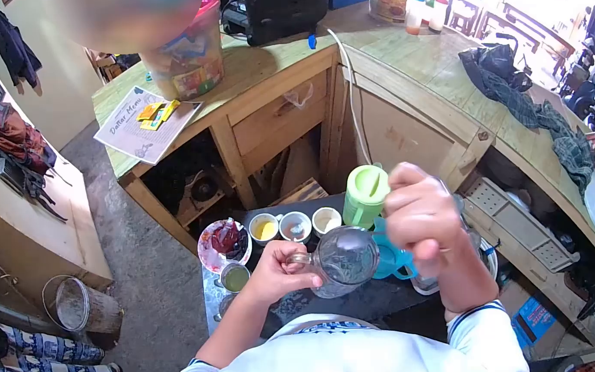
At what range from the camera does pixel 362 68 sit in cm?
81.9

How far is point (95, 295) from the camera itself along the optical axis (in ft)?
3.81

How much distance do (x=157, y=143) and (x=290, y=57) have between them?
0.46 meters

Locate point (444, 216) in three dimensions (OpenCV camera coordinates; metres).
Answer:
(0.114, 0.025, 0.184)

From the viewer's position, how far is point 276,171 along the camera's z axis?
111.1 centimetres

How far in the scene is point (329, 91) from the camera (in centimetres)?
97.5

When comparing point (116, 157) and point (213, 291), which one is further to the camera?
point (213, 291)

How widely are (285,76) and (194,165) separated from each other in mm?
468

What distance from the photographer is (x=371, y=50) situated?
76.6cm

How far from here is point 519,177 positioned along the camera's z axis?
2.615 ft

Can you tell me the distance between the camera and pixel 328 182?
1.44 m

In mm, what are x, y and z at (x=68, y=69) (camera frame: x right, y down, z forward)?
(-2560, -1217, 1887)

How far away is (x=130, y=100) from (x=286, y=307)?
30.20 inches

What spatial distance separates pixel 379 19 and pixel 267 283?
1067 millimetres

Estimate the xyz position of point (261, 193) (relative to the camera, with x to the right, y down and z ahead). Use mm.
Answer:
(-149, 31, 1092)

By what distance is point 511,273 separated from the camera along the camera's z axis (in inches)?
41.81

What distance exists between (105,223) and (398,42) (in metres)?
2.23

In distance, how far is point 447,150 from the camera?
749 mm

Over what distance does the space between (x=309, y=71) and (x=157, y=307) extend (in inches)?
62.17
